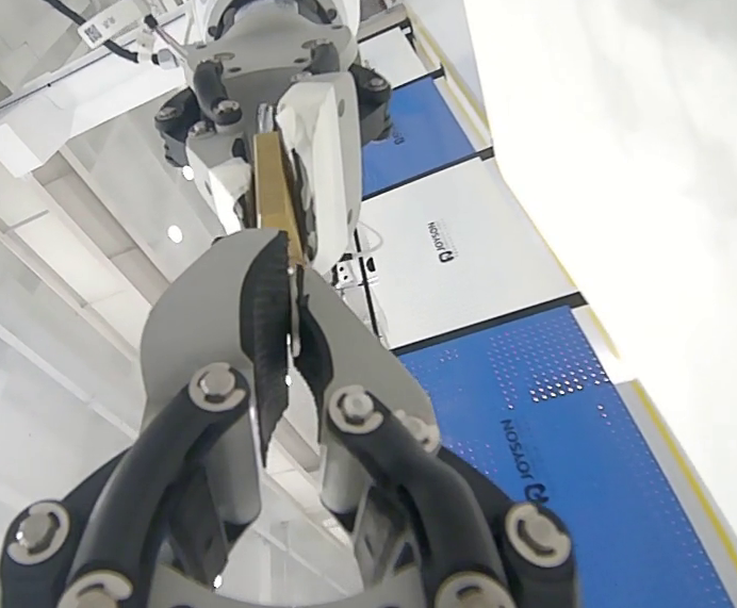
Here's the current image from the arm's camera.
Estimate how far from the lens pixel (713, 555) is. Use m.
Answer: 1.86 meters
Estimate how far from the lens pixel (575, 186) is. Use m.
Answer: 0.49 meters
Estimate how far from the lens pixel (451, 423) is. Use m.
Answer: 2.43 meters
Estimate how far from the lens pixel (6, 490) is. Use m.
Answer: 2.67 meters
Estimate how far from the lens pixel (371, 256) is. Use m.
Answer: 3.24 meters
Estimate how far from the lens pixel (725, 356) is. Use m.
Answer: 0.33 meters
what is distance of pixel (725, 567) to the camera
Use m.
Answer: 1.83 meters
